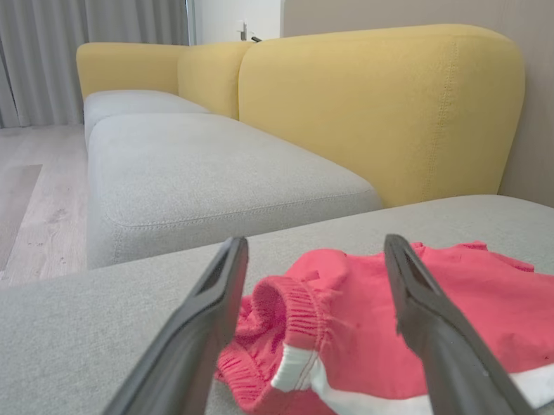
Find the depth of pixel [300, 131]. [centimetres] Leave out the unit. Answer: 113.4
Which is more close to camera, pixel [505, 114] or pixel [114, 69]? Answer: pixel [505, 114]
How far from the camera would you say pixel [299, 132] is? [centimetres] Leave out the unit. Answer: 113.5
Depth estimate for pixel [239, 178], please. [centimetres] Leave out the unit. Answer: 68.4
